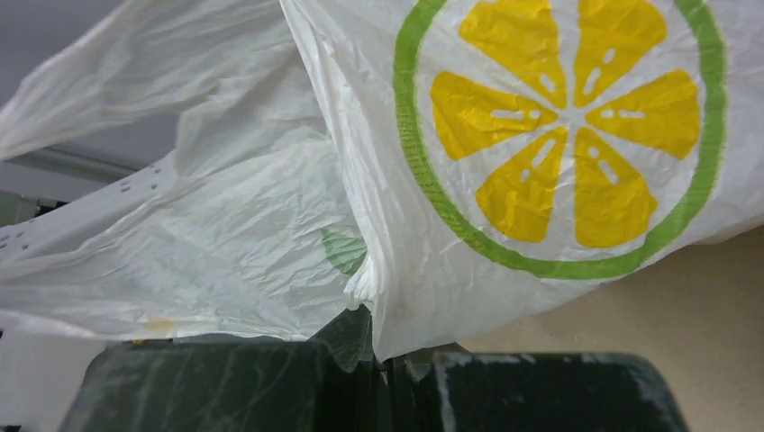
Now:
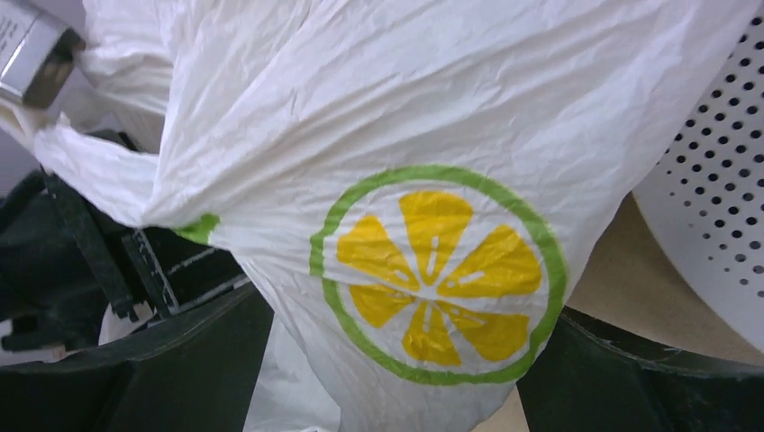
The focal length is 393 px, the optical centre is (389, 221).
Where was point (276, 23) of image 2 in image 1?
out of view
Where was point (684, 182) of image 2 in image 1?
out of view
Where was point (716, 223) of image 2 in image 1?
out of view
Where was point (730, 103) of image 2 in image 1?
out of view
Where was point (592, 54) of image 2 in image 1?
out of view
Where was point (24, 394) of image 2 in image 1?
on the gripper
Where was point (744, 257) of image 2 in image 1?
out of view
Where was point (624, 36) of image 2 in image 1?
out of view
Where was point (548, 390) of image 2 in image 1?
on the gripper
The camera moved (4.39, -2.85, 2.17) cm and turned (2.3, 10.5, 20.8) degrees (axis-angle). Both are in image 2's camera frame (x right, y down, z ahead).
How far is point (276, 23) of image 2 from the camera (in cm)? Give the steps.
In image 1: out of view, so can't triangulate
Depth ≈ 8.2 cm
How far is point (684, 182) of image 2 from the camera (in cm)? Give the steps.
In image 1: out of view, so can't triangulate
Depth ≈ 11.3 cm
